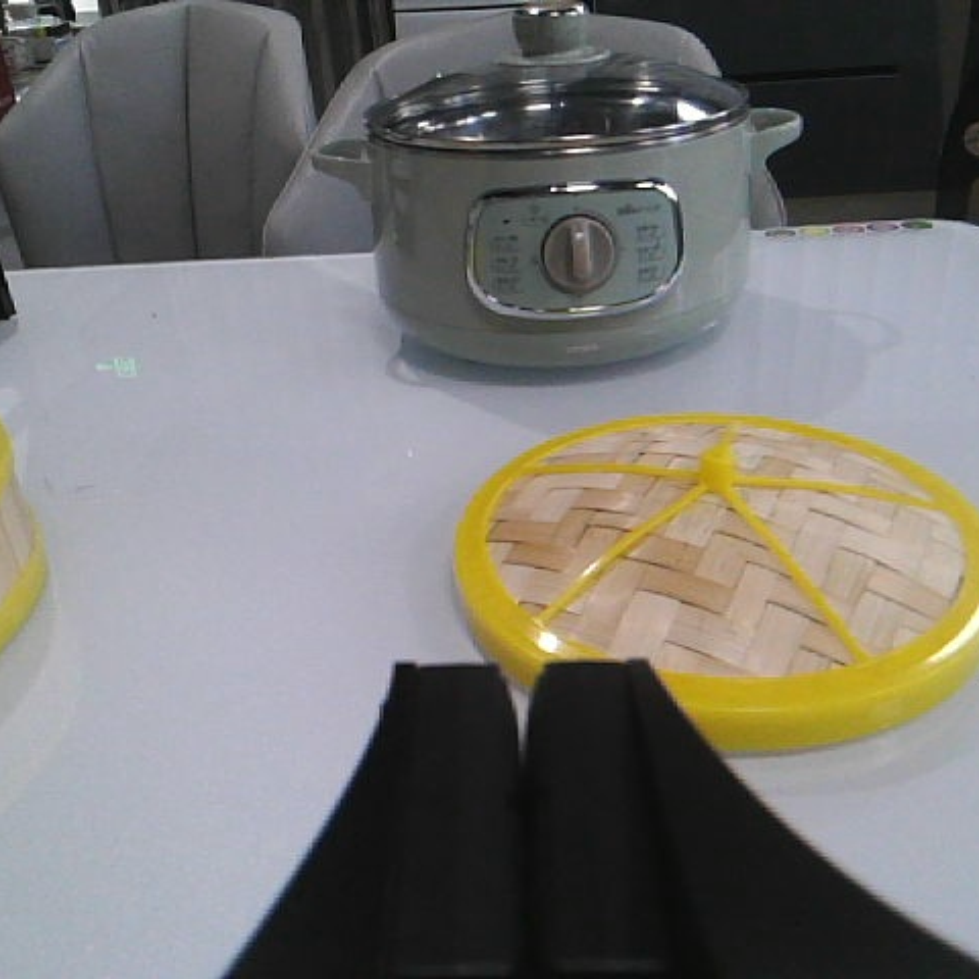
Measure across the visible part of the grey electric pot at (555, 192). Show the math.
Physical size ≈ 20.7 cm
Edges: (462, 355), (610, 55)
Size in pixels = √((610 - 462)² + (355 - 55)²) = 335 px
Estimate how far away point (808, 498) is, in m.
0.410
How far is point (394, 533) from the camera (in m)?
0.474
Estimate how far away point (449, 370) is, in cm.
63.9
